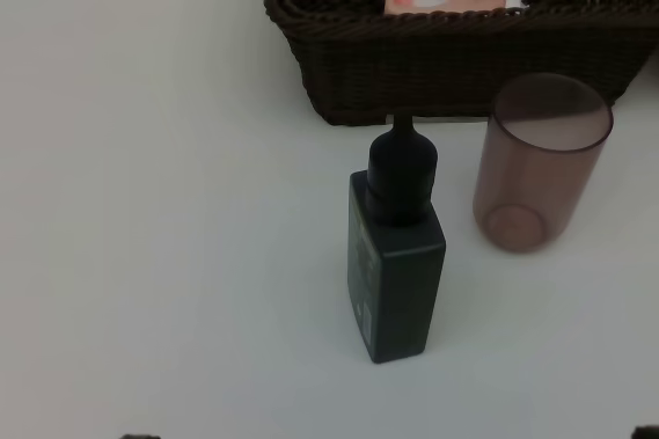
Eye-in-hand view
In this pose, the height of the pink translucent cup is 10.3 cm.
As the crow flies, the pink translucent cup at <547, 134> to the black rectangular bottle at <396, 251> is 14.0 cm.
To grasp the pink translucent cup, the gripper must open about 6.3 cm.
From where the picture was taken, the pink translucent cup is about 41.4 cm away.
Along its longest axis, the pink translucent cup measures 11.1 cm.
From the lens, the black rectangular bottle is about 33.4 cm away.
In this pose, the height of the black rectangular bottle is 13.9 cm.
